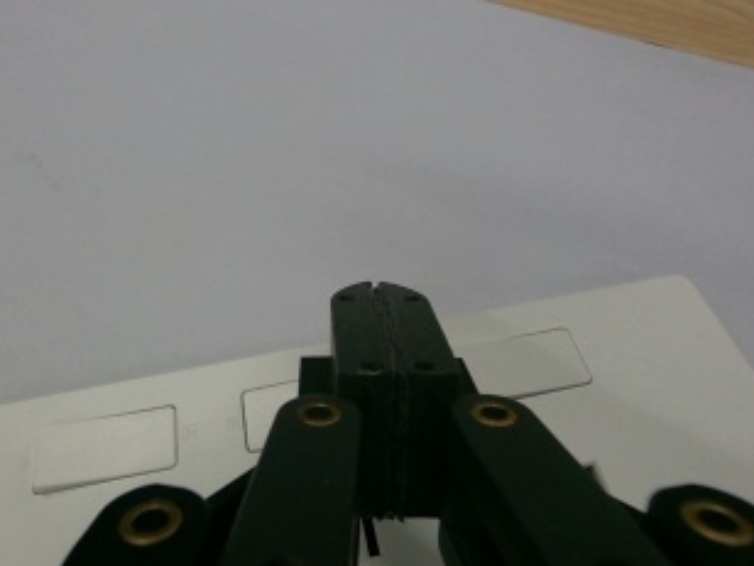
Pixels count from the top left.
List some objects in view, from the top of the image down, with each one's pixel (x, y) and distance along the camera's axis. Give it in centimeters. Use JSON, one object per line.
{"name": "white plastic panel", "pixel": [549, 361], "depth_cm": 11.4}
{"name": "white plastic panel", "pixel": [260, 405], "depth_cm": 11.3}
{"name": "white plastic panel", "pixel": [69, 454], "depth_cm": 11.0}

